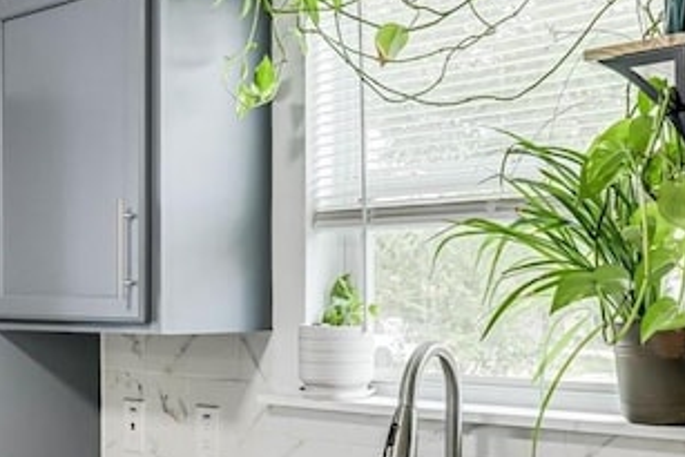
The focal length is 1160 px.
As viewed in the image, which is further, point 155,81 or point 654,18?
point 155,81

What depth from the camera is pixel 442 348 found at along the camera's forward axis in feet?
6.35

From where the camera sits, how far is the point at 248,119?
8.15 feet

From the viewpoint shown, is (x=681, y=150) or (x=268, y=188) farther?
(x=268, y=188)

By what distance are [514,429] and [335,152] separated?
0.73m

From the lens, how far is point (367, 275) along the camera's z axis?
2.38 meters

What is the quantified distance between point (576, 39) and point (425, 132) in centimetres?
37

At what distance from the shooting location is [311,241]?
245 centimetres

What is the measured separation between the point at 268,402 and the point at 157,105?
65 centimetres

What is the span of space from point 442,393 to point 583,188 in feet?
2.09

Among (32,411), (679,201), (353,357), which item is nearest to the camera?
(679,201)

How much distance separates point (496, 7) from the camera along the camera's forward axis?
216cm

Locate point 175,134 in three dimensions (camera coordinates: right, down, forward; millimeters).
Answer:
(-331, -184, 2320)

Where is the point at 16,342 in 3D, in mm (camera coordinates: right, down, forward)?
(-771, 269, 2736)

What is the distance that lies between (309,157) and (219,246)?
0.27 meters

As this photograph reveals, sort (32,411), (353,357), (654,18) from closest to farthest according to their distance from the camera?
(654,18), (353,357), (32,411)

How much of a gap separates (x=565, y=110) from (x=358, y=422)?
73 centimetres

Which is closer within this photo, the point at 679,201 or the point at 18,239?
the point at 679,201

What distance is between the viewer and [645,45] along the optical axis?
1.58 meters

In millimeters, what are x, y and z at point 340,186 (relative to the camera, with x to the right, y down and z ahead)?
(-5, -86, 2412)

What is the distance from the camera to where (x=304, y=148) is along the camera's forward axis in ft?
8.10

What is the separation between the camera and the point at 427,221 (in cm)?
225

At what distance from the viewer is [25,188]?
8.42 feet
